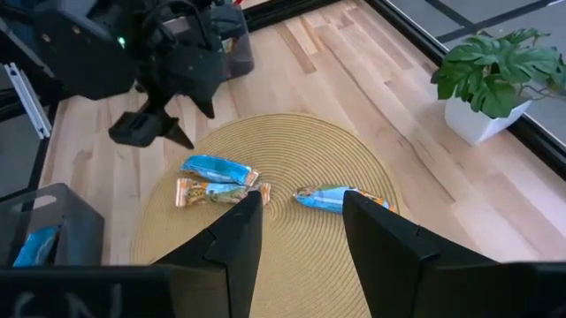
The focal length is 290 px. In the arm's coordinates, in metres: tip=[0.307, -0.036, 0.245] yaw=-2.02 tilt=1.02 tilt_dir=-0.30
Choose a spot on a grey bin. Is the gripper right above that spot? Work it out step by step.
Grey bin: pixel (69, 212)
Going straight down, the gripper lands at: (344, 311)
Error right in the image ≈ -0.328 m
Error up in the image ≈ 0.110 m
Image right, in the arm's axes = (cos(yaw), sin(yaw)) = (cos(-2.02), sin(-2.02)) = (-0.434, -0.901)
Image up, in the arm's axes = (-sin(yaw), cos(yaw)) = (0.901, -0.434)
Move = error right * image right + error up * image up = -0.328 * (-0.434, -0.901) + 0.110 * (0.901, -0.434) = (0.241, 0.248) m
Goal = tip + move = (0.307, -0.036) + (0.241, 0.248) = (0.548, 0.212) m
Length of the move = sqrt(0.241^2 + 0.248^2) = 0.346 m
Lined up (within 0.02 m)? 0.346 >= 0.02, so no
